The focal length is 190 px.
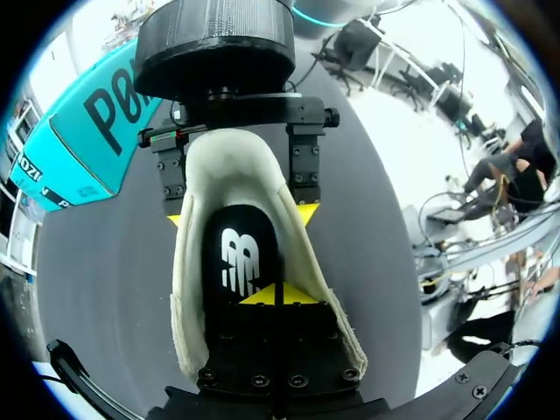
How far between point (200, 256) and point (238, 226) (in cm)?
3.7

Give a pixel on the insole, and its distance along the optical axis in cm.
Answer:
(240, 257), 13.2 cm

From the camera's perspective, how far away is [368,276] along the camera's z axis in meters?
0.17

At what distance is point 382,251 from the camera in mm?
188

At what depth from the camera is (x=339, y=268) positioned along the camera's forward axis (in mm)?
176

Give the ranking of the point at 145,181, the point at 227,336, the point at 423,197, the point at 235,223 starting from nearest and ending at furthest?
the point at 227,336, the point at 235,223, the point at 145,181, the point at 423,197

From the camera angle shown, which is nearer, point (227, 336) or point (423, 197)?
point (227, 336)

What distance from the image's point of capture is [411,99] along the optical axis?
82.37 inches

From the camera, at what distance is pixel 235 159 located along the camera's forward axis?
0.310 ft

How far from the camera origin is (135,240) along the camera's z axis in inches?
6.35

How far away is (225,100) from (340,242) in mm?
167

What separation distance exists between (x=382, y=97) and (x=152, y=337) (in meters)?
2.86

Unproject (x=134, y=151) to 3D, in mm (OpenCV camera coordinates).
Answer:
(-231, -100, 209)

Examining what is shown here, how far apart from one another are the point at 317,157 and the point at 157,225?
0.18 meters

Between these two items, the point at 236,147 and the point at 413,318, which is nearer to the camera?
the point at 236,147

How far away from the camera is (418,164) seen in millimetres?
1405

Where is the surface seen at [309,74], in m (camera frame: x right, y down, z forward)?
(0.066, -0.335, 0.344)

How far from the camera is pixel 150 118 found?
24.0cm
